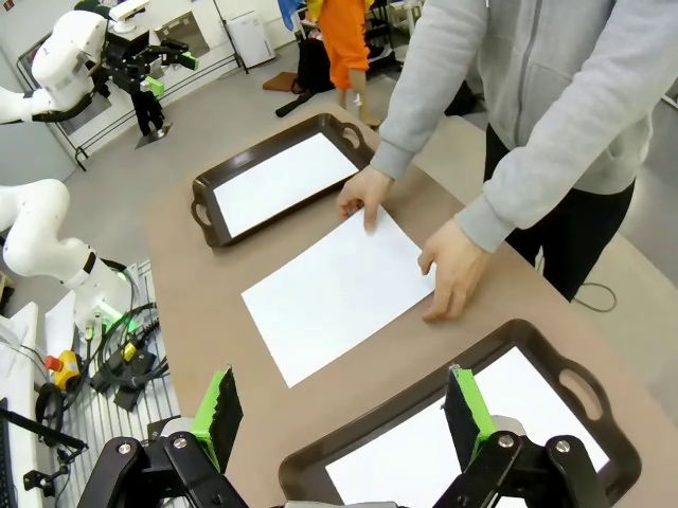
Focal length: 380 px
Q: Longest side of the sheet seen at <344, 288> — how long?
A: about 29.5 cm
Q: Depth to the tray seen at <342, 134>, please.
A: about 87.5 cm
Q: how far between the sheet seen at <344, 288> and the tray seen at <342, 134>
A: about 43.1 cm
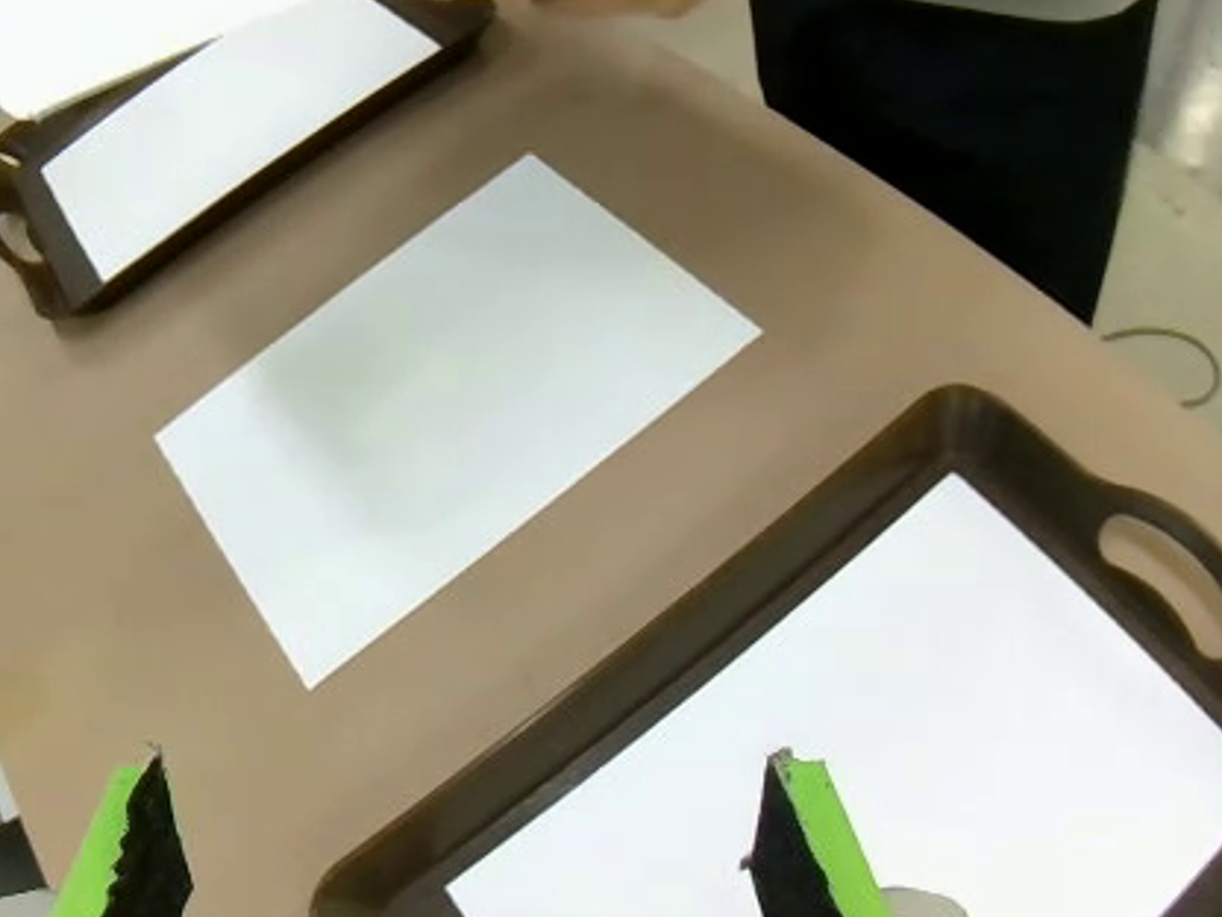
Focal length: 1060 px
Q: Depth to the sheet seen at <462, 386>, please.
A: about 58.1 cm
